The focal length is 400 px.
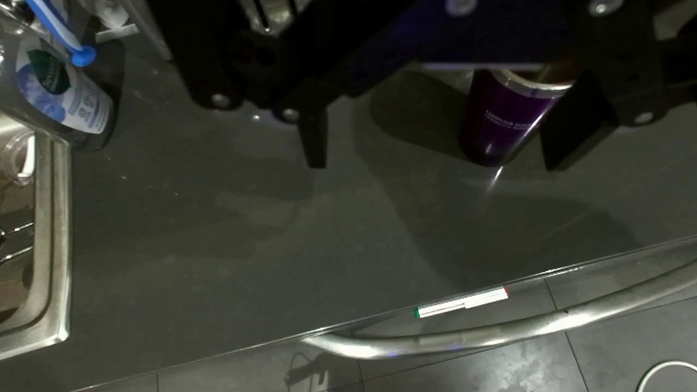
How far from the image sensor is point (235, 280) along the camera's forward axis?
1.000 feet

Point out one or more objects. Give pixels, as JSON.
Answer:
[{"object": "bowed handle", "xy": [463, 342]}, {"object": "sink", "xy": [59, 245]}, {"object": "dark table", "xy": [245, 228]}, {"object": "small white strip", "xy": [463, 302]}]

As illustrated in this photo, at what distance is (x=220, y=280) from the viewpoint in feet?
1.00
